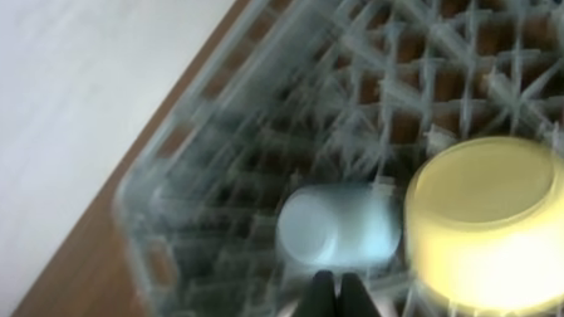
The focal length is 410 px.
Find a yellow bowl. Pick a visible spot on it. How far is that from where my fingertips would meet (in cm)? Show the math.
Where the fingertips would meet: pixel (333, 291), depth ≈ 9.5 cm
Yellow bowl: pixel (504, 233), depth ≈ 23.6 cm
Forward = object depth - fingertip depth = 23.6 - 9.5 = 14.1 cm
Right of the fingertips ≈ 9.9 cm
Down from the fingertips ≈ 1.8 cm
Straight-line distance = √(forward² + right² + down²) = √(14.1² + 9.9² + 1.8²) = 17.3 cm
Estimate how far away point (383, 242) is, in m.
0.330
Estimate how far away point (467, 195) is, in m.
0.255
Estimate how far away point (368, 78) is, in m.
0.399
